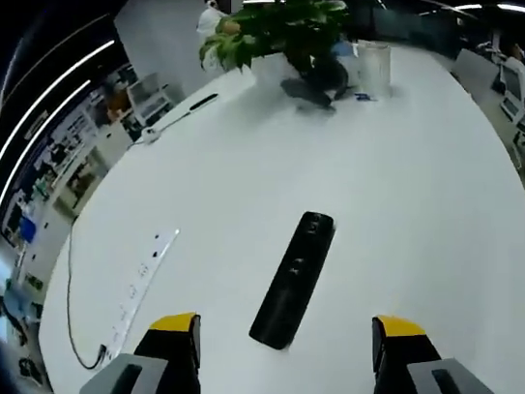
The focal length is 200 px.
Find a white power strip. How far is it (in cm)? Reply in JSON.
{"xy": [143, 280], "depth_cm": 23.8}
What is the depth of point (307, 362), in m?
0.153
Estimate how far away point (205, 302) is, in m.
0.206
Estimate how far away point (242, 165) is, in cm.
33.2
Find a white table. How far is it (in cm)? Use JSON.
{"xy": [433, 207], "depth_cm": 21.4}
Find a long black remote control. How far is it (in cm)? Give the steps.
Location: (294, 278)
Edge pixels: (276, 271), (314, 288)
Span in pixels = √((314 − 276)² + (288 − 271)²) = 42 px
Real span ≈ 4.1 cm
Distance = focal length × real span ÷ span in pixels = 200 × 4.1 ÷ 42 = 19.5 cm
